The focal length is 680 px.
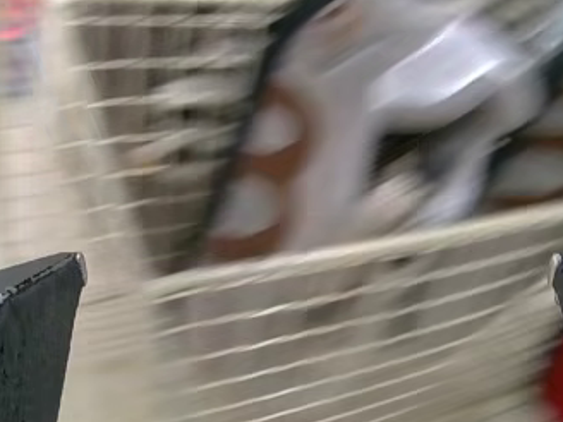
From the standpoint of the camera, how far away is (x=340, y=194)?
17.8cm

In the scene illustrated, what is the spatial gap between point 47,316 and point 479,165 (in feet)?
0.45

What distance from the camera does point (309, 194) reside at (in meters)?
0.18

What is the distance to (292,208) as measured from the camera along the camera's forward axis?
18.4cm

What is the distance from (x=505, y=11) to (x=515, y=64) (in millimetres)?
68

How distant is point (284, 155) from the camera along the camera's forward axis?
0.602ft

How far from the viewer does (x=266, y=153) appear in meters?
0.19

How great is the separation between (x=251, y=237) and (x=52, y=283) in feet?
0.35

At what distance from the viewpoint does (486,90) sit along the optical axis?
0.552 feet

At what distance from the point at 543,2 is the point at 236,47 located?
11.3cm

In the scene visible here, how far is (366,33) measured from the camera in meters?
0.18

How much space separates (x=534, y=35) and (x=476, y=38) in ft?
0.26

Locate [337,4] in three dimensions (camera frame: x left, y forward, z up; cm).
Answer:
(-1.5, 18.5, 5.7)

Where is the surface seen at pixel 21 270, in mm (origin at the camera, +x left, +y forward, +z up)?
(35, 88, -8)

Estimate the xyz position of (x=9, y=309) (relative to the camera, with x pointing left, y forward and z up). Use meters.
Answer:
(0.030, 0.073, -0.011)

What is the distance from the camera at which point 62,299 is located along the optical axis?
91 millimetres

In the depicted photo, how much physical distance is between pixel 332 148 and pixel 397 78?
2.4cm

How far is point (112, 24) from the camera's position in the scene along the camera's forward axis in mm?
187
